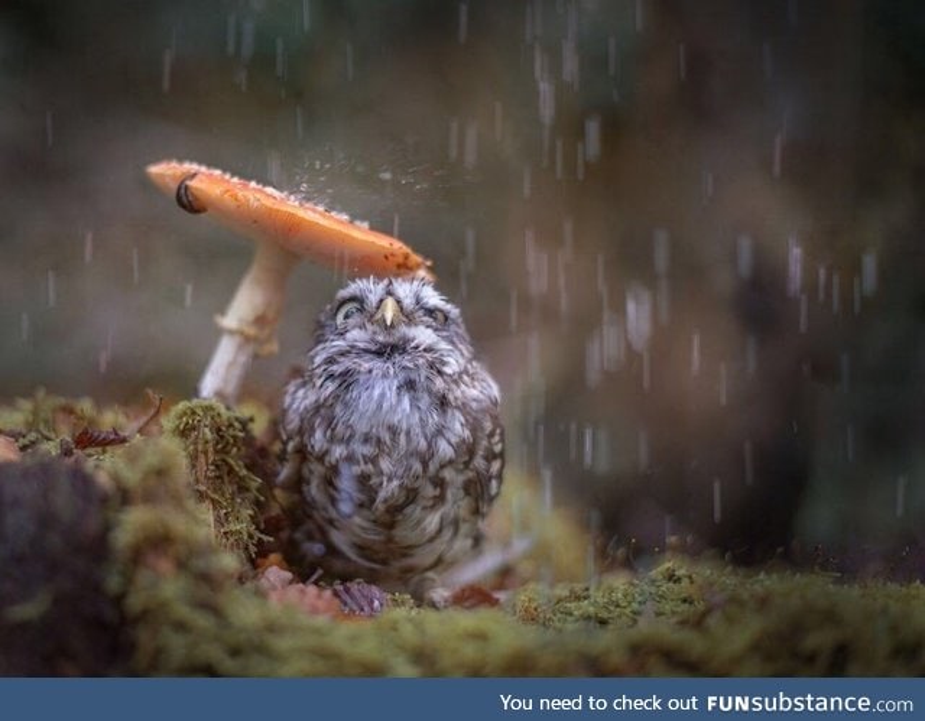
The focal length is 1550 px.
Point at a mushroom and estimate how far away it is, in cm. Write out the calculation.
Pixel: (270, 259)
Endpoints: (149, 175), (429, 276)
Apparent size = √((429 - 149)² + (276 - 175)²) = 298 px
True size ≈ 16.5 cm
Depth = focal length · true size / apparent size = 1550 · 16.5 / 298 = 85.8 cm
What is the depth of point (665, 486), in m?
0.950
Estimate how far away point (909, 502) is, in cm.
85.2
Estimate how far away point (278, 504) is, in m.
0.870
